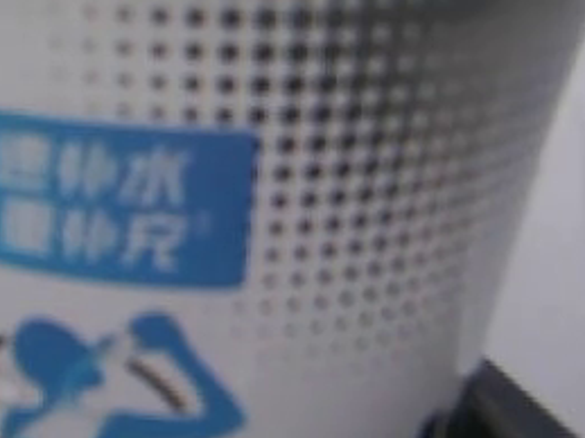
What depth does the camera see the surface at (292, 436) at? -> 8.1 centimeters
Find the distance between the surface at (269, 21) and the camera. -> 6.5 centimeters
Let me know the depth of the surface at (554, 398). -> 23.4 centimeters
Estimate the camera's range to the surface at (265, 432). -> 8.0 centimeters
